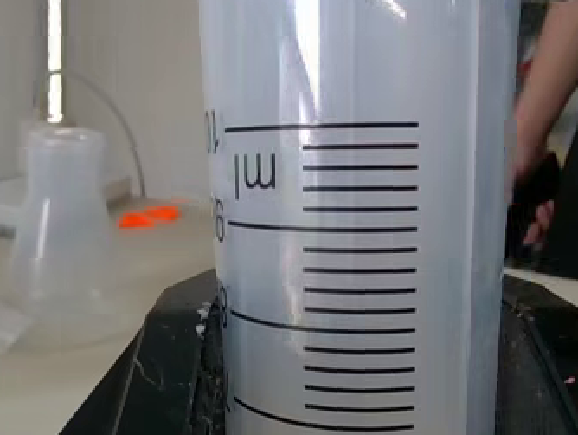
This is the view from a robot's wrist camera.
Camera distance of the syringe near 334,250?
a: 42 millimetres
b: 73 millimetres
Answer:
b: 73 millimetres
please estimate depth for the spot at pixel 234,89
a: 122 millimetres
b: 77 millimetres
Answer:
b: 77 millimetres
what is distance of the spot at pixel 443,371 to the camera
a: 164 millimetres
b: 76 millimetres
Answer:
b: 76 millimetres
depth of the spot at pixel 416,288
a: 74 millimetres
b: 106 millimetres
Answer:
a: 74 millimetres
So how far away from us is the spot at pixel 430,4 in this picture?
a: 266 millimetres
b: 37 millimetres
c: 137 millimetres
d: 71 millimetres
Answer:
d: 71 millimetres
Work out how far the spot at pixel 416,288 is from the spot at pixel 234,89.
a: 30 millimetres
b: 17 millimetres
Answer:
a: 30 millimetres
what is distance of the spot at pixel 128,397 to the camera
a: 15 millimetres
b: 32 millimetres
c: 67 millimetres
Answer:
c: 67 millimetres
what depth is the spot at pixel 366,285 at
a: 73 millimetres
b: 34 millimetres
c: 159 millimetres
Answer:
a: 73 millimetres
